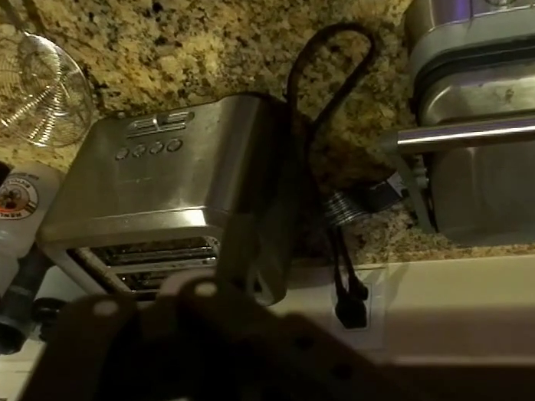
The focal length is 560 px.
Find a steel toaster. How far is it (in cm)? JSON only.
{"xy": [185, 168], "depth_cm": 62.5}
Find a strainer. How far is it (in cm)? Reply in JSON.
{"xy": [35, 81], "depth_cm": 72.0}
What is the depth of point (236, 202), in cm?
58.9
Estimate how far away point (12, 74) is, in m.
0.718
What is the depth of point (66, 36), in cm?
66.2
